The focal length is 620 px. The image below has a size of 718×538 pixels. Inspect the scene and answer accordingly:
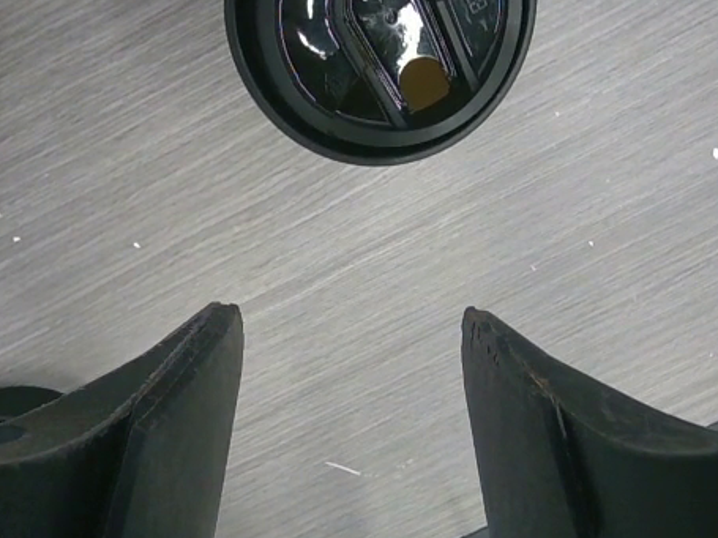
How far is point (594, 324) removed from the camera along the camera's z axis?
36.7 centimetres

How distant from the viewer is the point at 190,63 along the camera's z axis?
0.272 meters

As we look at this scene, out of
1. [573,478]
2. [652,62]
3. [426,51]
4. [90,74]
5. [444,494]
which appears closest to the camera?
[573,478]

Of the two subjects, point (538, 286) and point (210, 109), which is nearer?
point (210, 109)

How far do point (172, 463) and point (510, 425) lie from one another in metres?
0.054

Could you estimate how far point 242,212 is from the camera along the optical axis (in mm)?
307

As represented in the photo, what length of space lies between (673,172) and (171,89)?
261 millimetres

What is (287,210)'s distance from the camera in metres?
0.310

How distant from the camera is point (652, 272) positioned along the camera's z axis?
35.5 cm

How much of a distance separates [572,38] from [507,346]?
228 millimetres

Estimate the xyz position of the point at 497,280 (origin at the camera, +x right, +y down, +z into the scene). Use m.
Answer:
(0.077, 0.006, 0.344)

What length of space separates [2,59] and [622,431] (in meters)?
0.285

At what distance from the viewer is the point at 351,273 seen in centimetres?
33.0

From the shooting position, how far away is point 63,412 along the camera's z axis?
0.273ft

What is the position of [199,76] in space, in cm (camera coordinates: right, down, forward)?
(-7.2, -8.7, 27.5)

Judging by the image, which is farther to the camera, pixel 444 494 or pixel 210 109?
pixel 444 494

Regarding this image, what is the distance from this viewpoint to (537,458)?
0.088 meters

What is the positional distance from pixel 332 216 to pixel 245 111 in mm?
68

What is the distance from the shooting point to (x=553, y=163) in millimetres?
317

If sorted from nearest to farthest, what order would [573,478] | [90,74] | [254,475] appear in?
[573,478] → [90,74] → [254,475]

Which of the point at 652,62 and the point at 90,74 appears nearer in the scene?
the point at 90,74

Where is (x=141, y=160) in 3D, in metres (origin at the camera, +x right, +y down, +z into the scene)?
(-0.102, -0.051, 0.289)
